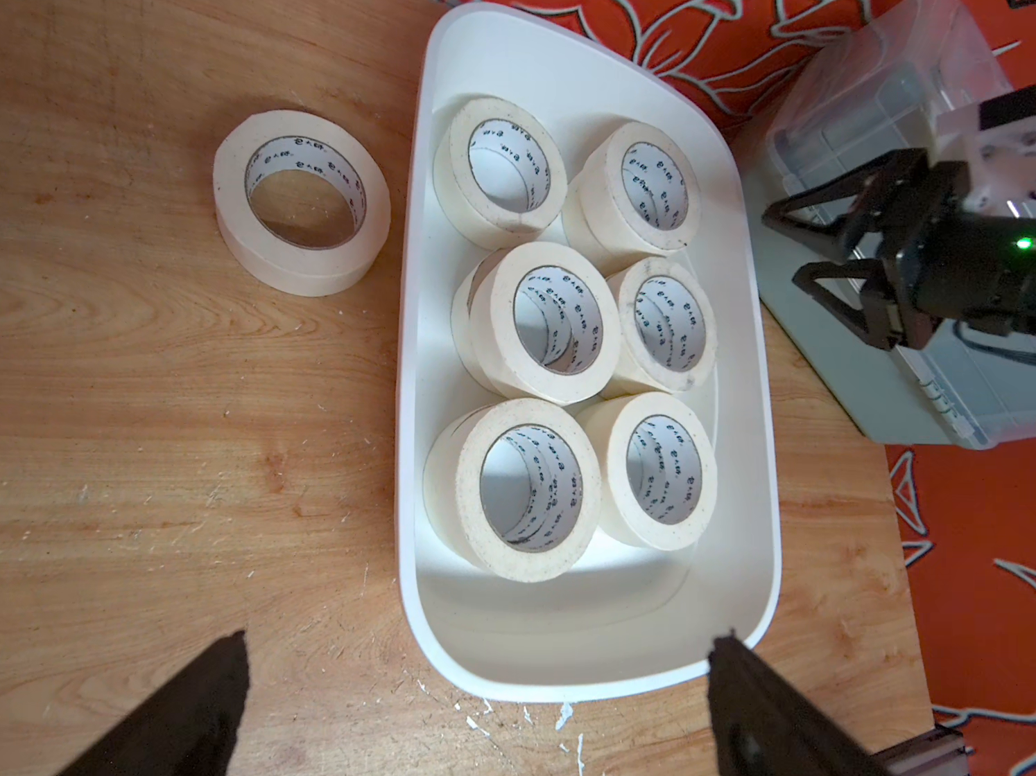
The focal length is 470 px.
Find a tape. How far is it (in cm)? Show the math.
Position in the image: (281, 140)
Endpoints: (299, 111), (305, 295)
Size in pixels = √((305 - 299)² + (295 - 111)²) = 184 px
Physical size ≈ 12.2 cm
Distance = focal length × physical size / size in pixels = 470 × 12.2 / 184 = 31.2 cm
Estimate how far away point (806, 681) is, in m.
0.499
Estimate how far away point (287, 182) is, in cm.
35.5
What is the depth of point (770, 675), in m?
0.080
